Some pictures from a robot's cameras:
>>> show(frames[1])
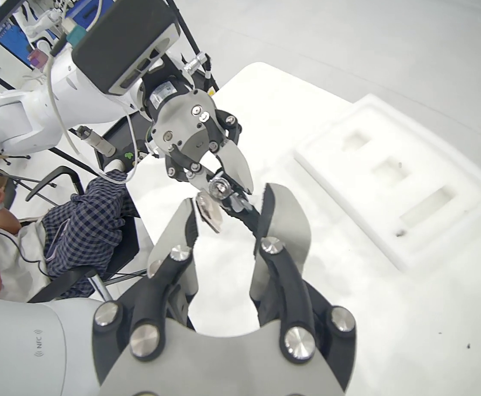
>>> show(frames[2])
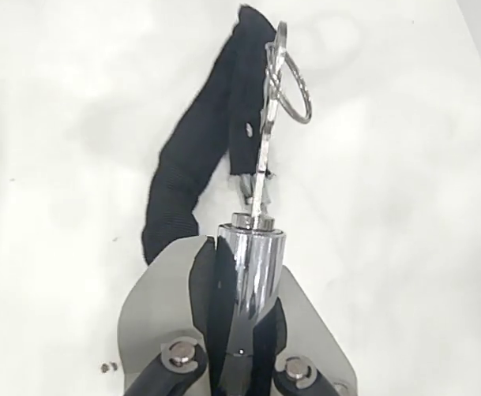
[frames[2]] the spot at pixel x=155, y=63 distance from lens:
28 centimetres
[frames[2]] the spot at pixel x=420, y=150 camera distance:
26 centimetres
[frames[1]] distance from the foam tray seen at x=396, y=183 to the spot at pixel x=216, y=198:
36 centimetres
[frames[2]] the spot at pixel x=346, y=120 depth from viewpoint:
27 centimetres
